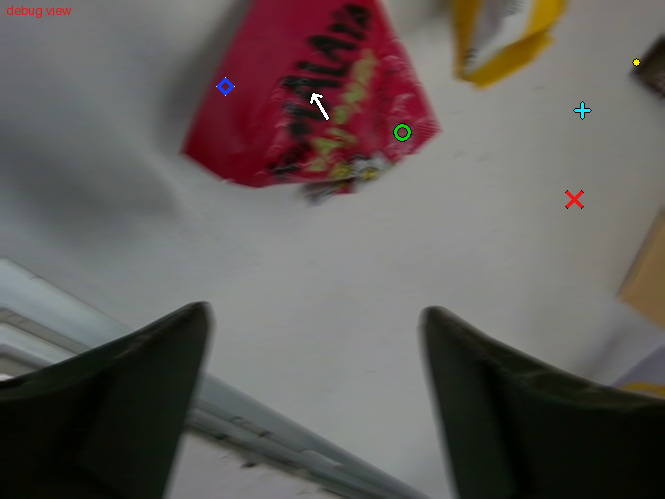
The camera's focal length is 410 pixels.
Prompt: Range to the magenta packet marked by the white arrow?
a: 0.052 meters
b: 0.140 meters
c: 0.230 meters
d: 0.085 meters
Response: b

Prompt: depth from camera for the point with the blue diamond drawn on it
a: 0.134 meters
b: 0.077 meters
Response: a

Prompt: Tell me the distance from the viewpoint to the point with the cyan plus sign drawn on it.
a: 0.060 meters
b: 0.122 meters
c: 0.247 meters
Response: c

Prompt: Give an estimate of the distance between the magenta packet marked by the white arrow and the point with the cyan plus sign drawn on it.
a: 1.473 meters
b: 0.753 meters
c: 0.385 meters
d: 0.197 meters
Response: d

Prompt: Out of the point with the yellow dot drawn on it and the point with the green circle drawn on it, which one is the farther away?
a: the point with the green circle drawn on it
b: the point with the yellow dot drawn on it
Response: b

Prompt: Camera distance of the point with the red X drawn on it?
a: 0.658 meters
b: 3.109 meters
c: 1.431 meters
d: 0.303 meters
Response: d

